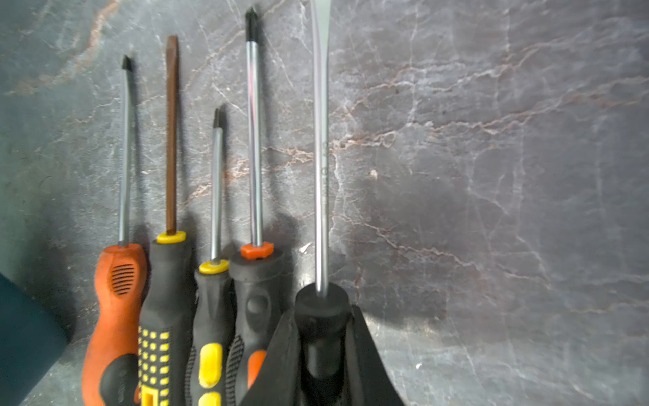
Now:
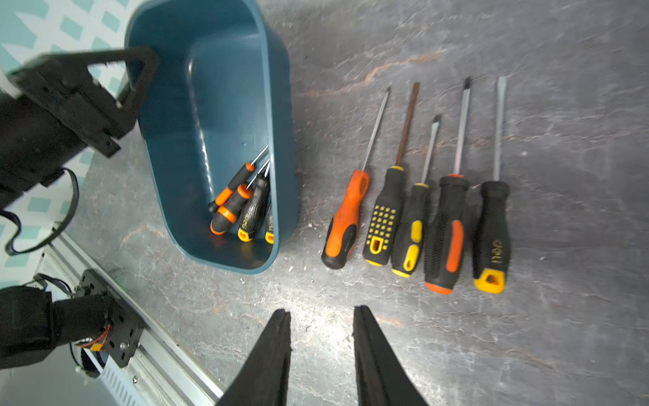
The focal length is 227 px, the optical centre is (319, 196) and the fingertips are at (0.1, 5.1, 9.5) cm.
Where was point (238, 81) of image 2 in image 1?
out of view
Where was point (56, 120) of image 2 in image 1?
out of view
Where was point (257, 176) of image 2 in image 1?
out of view
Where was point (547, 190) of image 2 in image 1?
[418, 245]
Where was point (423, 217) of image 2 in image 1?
[226, 327]
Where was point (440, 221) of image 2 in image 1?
[233, 350]
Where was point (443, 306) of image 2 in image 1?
out of view
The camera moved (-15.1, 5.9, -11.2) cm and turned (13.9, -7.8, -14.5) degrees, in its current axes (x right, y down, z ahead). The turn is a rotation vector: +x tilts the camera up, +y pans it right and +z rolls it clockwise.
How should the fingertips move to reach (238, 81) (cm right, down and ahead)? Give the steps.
Same point in image 1: out of view, so can't triangulate
Estimated depth ~ 26.4 cm
Right of the camera ~ -9.5 cm
Down from the camera ~ -12.5 cm
Offset = (right, down, depth) - fingertips = (-9.5, -12.5, 26.4) - (0.1, 5.1, 9.5) = (-9.6, -17.6, 16.9) cm
Between the fingers? no
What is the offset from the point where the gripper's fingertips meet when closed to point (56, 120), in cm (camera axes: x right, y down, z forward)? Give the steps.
Same point in image 1: out of view, so can't triangulate
Estimated depth ~ 18.3 cm
Right of the camera ~ -21.3 cm
Down from the camera ~ -5.7 cm
Offset = (right, down, depth) - fingertips = (-21.3, -5.7, 18.3) - (0.1, 5.1, 9.5) = (-21.4, -10.8, 8.8) cm
Between the fingers? no
